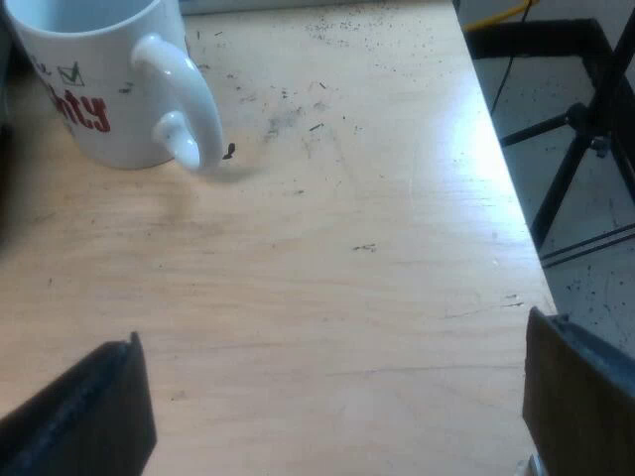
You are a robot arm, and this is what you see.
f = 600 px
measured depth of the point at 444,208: 337 millimetres
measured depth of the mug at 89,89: 301 millimetres
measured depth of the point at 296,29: 424 millimetres
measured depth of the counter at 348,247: 324 millimetres
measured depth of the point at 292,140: 367 millimetres
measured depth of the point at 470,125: 371 millimetres
